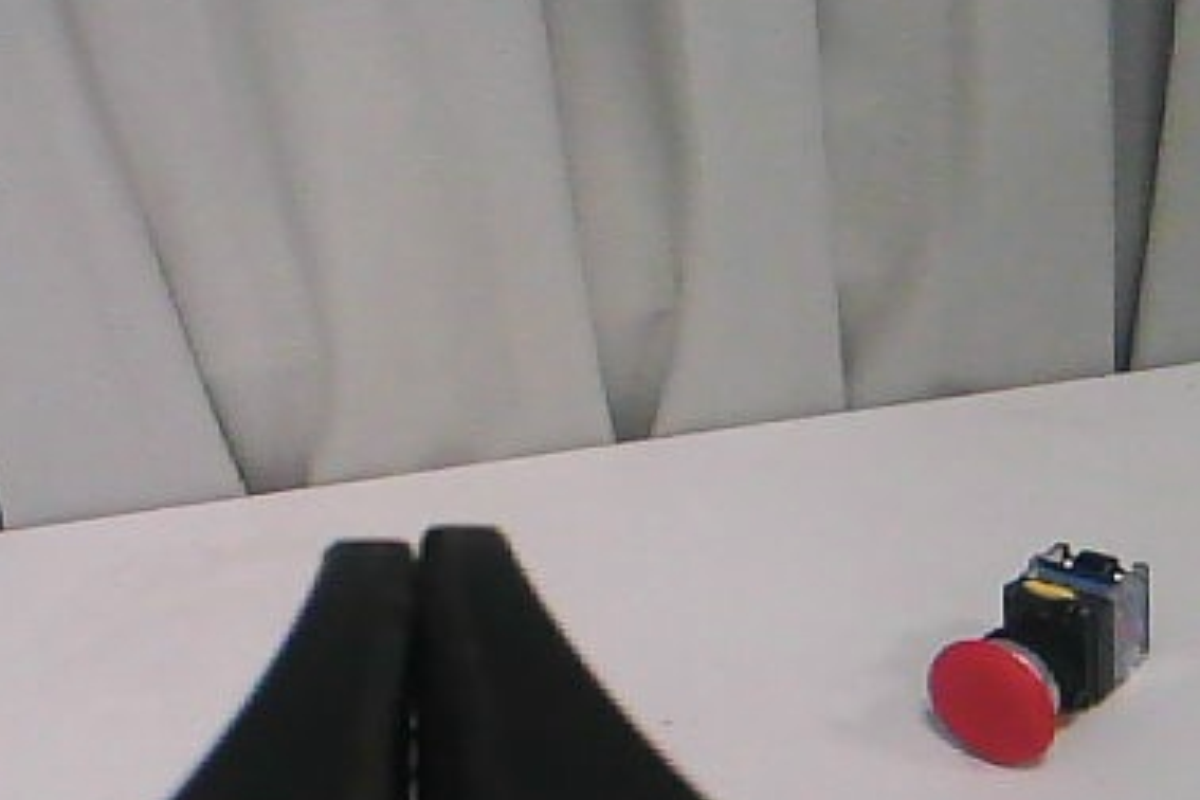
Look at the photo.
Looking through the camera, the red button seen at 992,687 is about 474 mm away.
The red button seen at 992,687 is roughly 39 mm across.
